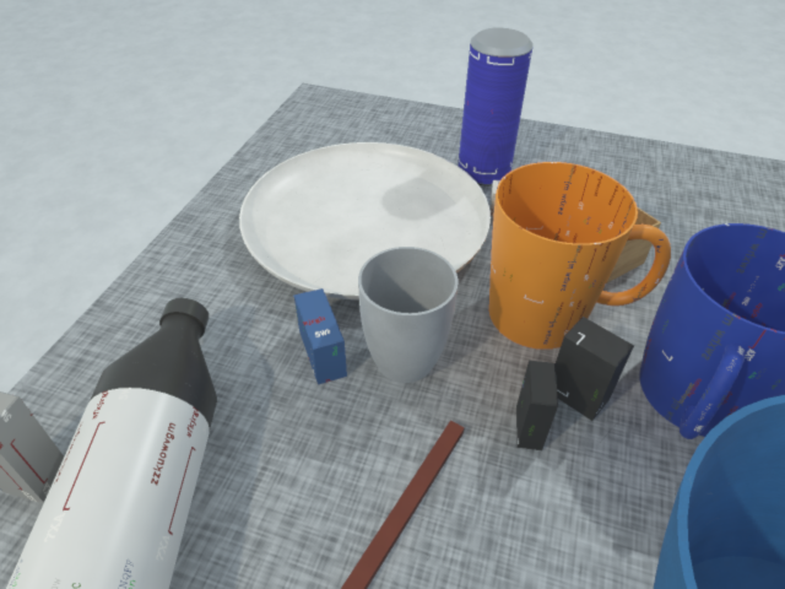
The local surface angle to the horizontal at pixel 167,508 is 65°.
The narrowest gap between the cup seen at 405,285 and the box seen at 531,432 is 5.4 cm.
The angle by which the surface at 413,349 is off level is 86°.
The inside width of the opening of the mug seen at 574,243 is 8.7 cm.
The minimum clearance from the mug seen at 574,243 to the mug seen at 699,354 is 1.4 cm.
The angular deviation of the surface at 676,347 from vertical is 2°.
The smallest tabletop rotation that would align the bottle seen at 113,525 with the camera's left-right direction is 89°.
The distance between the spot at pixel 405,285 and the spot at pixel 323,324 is 6.4 cm.
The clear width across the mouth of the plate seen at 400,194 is 21.3 cm.
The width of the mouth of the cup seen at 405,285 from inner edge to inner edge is 5.9 cm.
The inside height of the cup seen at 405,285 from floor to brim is 7.8 cm.
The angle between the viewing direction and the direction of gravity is 45°.
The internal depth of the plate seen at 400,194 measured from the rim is 1.7 cm.
